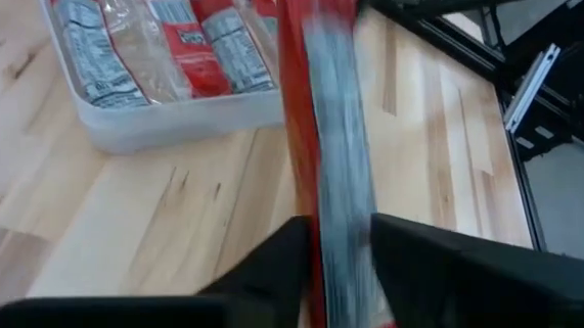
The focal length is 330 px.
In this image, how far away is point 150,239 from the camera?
23.9cm

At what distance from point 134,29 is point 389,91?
0.323 meters

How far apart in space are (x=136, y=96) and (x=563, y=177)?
3295 millimetres

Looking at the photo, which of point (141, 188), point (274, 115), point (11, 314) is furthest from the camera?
point (274, 115)

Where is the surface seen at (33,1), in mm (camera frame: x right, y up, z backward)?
(-217, 136, -289)

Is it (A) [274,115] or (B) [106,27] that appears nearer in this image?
(B) [106,27]

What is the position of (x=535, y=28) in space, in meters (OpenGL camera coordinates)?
(0.432, 0.242, -0.568)

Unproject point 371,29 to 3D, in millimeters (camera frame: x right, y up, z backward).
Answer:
(126, 212, -519)

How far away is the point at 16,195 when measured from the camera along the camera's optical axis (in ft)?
0.715

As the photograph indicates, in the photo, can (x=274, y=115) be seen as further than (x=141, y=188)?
Yes

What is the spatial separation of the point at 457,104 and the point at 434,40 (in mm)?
135

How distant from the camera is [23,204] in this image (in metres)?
0.217

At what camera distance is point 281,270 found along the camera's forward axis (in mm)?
69

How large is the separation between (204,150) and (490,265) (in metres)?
0.263

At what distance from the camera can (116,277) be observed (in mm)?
219

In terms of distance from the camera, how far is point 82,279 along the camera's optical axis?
0.211 meters

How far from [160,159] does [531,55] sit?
65.6 centimetres

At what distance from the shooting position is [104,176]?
0.807 feet

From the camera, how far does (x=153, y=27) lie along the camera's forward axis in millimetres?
276

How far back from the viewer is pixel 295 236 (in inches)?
3.45

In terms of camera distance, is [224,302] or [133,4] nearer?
[224,302]

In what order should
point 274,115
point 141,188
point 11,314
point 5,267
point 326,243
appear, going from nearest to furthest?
point 11,314 < point 326,243 < point 5,267 < point 141,188 < point 274,115
